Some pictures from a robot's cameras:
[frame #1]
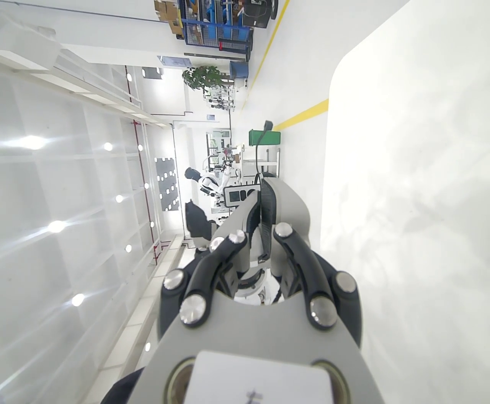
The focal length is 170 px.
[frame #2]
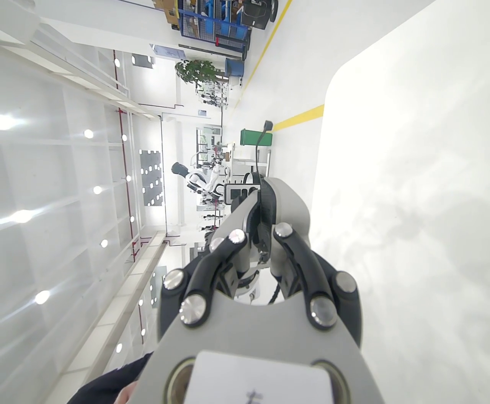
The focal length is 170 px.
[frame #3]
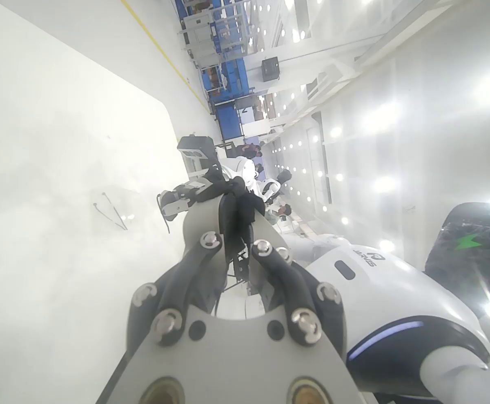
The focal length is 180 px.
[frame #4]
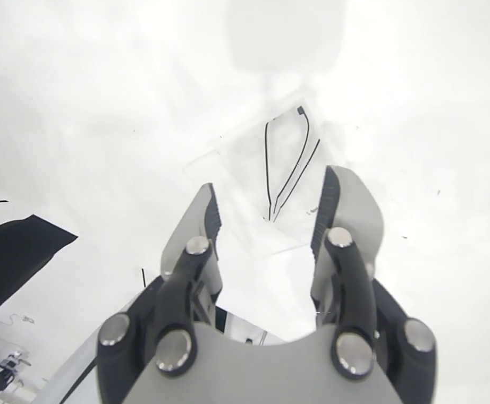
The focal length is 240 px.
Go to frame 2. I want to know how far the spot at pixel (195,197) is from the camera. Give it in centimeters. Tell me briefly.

Roughly 701.7 centimetres.

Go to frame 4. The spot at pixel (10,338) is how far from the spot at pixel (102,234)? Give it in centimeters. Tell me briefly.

Roughly 426.9 centimetres in a straight line.

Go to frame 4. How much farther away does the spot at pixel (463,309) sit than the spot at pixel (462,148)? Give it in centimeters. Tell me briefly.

Around 7.0 centimetres deeper.

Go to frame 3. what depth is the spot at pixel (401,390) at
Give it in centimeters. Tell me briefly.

It's about 33.4 centimetres away.

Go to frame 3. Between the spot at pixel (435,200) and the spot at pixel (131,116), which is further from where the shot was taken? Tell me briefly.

The spot at pixel (435,200) is the more distant one.

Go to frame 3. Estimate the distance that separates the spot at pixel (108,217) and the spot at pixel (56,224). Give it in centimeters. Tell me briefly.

About 9.8 centimetres, straight-line.

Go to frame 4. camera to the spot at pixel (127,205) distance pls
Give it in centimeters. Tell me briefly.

It's about 25.7 centimetres away.

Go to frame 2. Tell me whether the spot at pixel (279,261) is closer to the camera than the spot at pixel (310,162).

yep

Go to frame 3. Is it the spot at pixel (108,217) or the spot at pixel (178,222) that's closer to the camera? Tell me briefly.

The spot at pixel (108,217) is in front.

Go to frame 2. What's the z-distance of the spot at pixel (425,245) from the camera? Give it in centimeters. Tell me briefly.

The camera is 20.0 centimetres from the spot at pixel (425,245).

